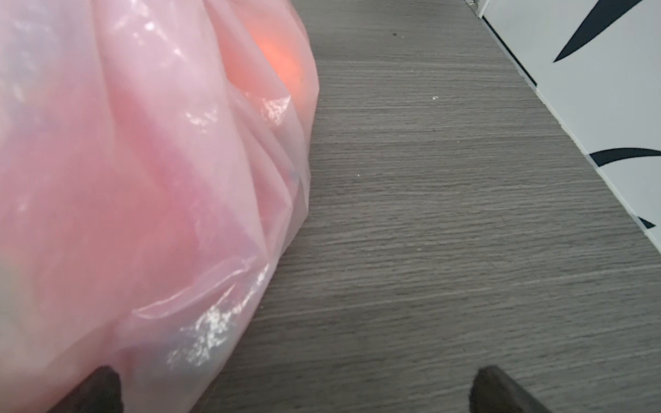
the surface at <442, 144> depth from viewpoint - 257 mm.
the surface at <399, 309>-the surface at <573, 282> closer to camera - The surface at <399, 309>.
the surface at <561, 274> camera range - 218 mm.
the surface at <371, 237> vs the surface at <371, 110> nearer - The surface at <371, 237>.
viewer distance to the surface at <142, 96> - 71 mm.
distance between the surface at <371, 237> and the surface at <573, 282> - 115 mm.
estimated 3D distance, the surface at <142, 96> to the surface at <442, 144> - 220 mm.
